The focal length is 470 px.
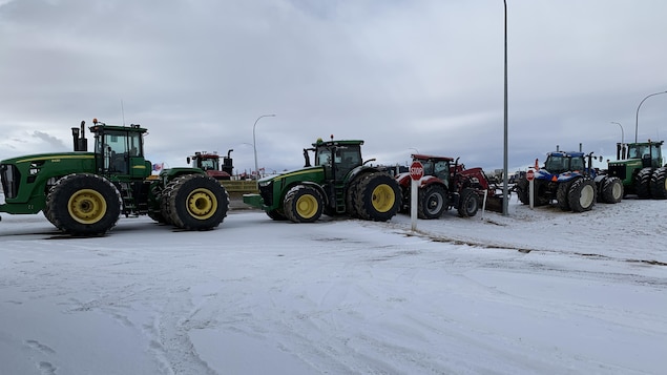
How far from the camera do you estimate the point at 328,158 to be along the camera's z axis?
14125mm

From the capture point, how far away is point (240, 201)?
2355 centimetres

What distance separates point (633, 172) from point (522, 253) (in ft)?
65.6

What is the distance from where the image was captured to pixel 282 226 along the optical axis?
1223 cm

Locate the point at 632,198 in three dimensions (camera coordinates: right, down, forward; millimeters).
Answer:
(14768, 518, 23312)

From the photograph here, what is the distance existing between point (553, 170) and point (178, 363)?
70.1 ft

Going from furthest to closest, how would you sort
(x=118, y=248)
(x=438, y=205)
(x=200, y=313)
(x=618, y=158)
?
(x=618, y=158), (x=438, y=205), (x=118, y=248), (x=200, y=313)

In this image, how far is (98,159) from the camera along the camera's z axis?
11.3m

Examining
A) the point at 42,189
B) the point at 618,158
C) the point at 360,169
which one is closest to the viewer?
the point at 42,189

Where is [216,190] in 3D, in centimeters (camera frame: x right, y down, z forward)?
(-288, 8, 1166)

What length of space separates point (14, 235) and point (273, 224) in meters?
5.97

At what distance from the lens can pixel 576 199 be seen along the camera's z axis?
18312 millimetres

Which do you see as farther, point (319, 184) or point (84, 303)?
point (319, 184)

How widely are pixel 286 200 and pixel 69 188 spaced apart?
532 centimetres

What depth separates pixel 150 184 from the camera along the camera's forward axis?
11.9 metres

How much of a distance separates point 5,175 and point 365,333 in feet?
34.6

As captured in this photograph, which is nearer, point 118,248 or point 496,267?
point 496,267

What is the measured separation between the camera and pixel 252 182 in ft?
85.8

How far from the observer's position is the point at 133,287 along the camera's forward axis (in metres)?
4.86

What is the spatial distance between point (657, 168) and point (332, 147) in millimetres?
17830

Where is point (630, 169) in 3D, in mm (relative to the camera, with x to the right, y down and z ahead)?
(14144, -850, 22484)

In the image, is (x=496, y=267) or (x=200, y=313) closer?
(x=200, y=313)

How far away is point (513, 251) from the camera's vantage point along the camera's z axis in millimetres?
6750
